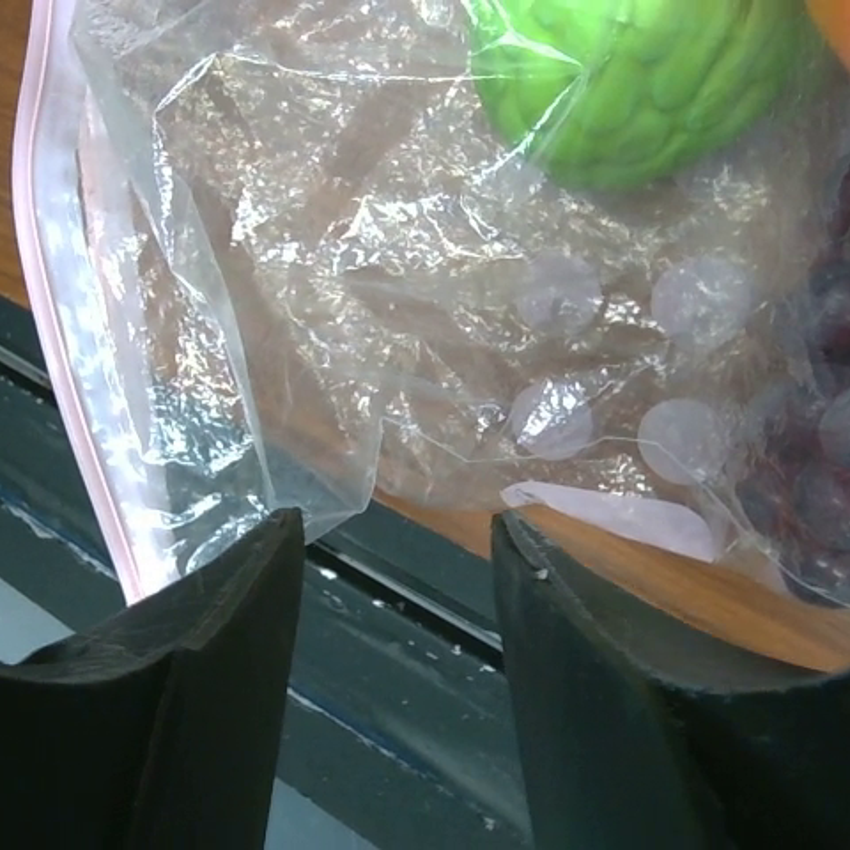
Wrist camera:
gripper needs to line up with the knobbly green fruit located at (611, 92). which way should it move sideways, left or right? Return JSON.
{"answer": "right"}
moving the gripper 100 mm forward: do the fingertips end up short of the knobbly green fruit located at (611, 92)? Return JSON.
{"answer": false}
